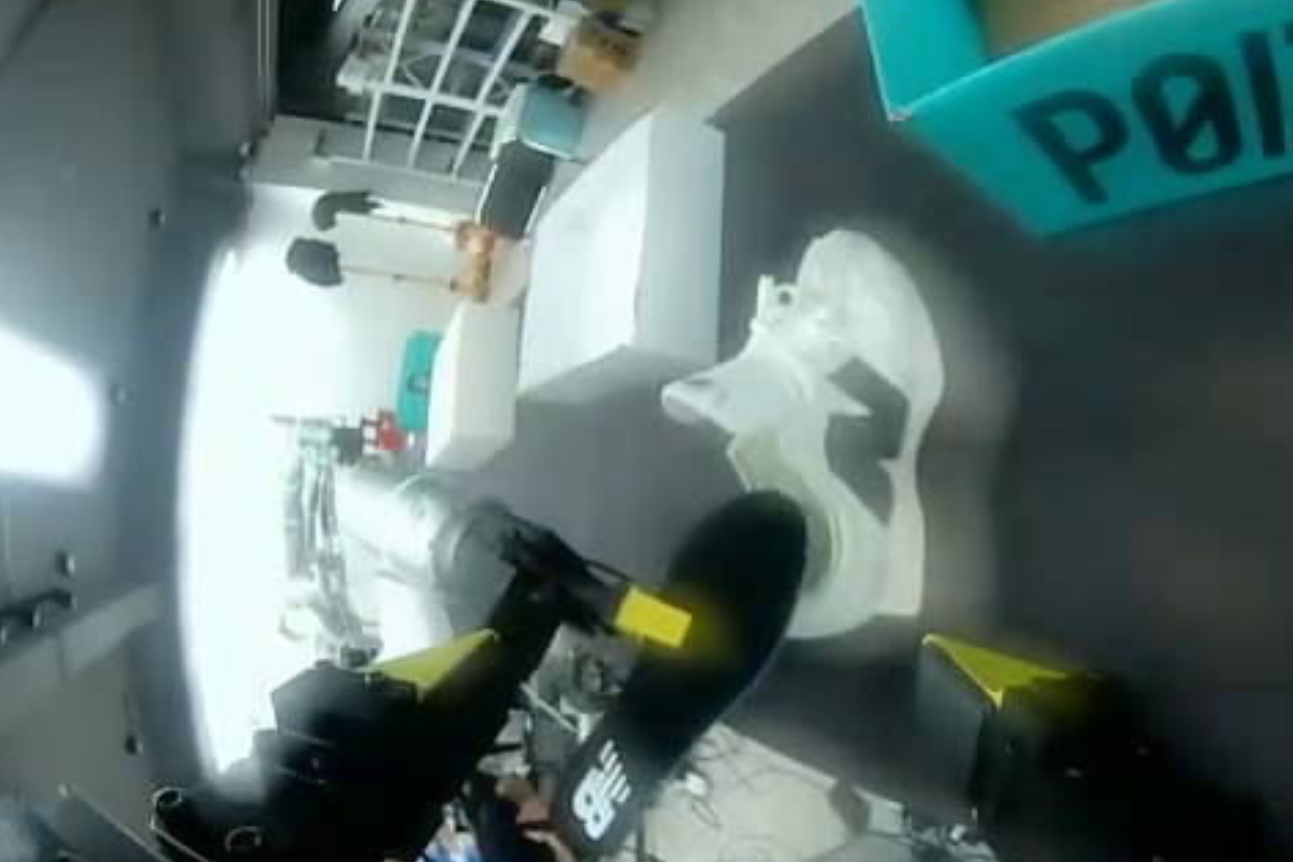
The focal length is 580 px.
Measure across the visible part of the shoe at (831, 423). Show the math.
Actual size ≈ 23.0 cm
Edge pixels: (758, 291), (921, 584)
Size in pixels = √((921 − 758)² + (584 − 291)²) = 335 px
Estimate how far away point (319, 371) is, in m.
3.747
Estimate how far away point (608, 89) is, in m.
2.982
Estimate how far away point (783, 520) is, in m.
0.345
